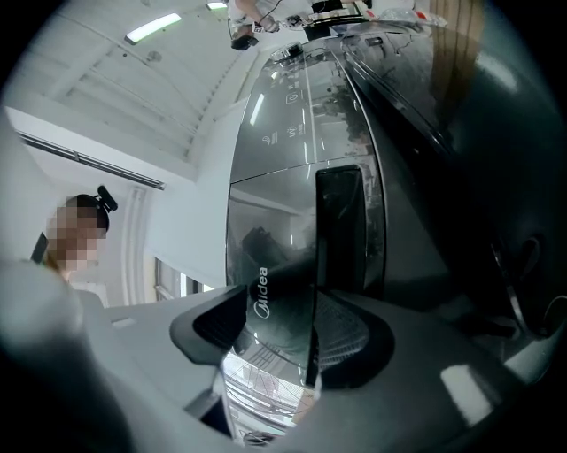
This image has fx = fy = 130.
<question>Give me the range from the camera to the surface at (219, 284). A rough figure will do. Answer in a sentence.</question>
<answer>From the lens, the surface at (219, 284) is about 110 centimetres away.</answer>
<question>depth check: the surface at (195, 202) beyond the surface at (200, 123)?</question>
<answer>Nope</answer>
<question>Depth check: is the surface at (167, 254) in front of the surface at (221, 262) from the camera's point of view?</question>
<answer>Nope</answer>
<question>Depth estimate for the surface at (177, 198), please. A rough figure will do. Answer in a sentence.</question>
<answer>The image puts the surface at (177, 198) at a depth of 168 centimetres.</answer>
